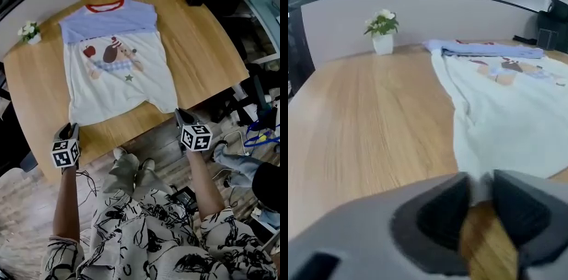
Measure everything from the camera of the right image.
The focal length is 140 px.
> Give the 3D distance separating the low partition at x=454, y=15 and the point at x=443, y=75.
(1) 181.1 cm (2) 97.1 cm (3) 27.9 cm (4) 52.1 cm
4
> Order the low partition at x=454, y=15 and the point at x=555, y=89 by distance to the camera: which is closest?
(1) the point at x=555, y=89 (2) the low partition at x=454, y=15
1
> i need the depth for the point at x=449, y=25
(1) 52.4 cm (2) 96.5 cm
1
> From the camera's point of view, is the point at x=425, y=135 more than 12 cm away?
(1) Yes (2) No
1
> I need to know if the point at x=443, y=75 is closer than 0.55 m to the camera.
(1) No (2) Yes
2
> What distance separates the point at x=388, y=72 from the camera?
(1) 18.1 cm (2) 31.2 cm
2
